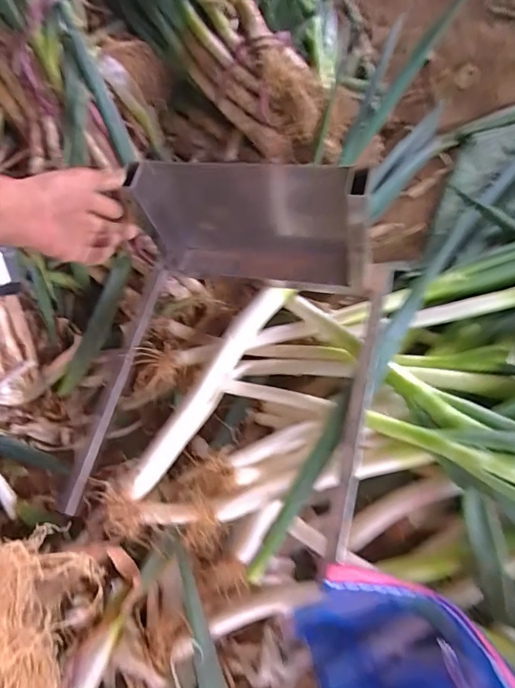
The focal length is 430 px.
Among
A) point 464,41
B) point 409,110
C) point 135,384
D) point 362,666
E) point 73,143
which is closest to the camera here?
point 362,666

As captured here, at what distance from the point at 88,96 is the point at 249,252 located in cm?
39.2

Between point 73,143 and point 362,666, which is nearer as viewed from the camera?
point 362,666

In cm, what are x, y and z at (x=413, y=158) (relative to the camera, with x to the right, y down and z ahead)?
(27.6, -32.7, 76.4)

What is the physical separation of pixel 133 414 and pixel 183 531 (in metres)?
0.211

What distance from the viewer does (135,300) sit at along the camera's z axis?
671mm

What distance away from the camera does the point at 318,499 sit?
0.593 meters

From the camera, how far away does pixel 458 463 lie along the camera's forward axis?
18.75 inches

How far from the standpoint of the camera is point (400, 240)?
737 mm

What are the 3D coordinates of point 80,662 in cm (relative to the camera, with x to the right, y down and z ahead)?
(-20.6, 36.9, 50.2)

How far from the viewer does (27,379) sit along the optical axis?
2.240 ft

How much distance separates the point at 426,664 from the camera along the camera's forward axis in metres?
0.497

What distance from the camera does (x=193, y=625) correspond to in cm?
52.5

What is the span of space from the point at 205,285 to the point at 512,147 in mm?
599

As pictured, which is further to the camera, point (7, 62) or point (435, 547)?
point (7, 62)

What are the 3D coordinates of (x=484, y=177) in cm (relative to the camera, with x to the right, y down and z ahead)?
(38.6, -28.3, 73.6)

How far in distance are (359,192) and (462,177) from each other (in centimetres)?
43.2

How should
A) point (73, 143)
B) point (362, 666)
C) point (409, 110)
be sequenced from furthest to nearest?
point (409, 110)
point (73, 143)
point (362, 666)

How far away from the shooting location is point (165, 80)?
0.730 m

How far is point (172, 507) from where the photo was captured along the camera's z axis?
0.539m

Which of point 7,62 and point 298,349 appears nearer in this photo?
point 298,349

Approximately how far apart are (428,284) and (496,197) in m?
0.245

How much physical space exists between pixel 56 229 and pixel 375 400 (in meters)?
0.423
